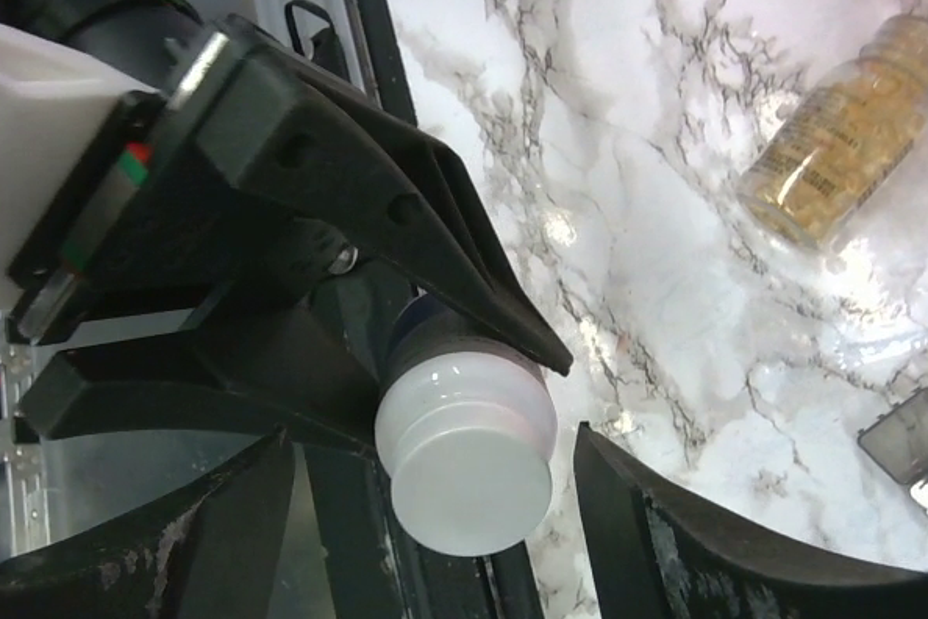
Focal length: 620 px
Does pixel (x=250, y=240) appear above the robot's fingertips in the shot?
Yes.
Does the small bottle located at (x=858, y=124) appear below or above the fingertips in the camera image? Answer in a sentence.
In the camera image, the small bottle located at (x=858, y=124) is above the fingertips.
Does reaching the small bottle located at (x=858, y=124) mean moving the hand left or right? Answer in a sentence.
To bring the tool in line with the small bottle located at (x=858, y=124), nudge it right.
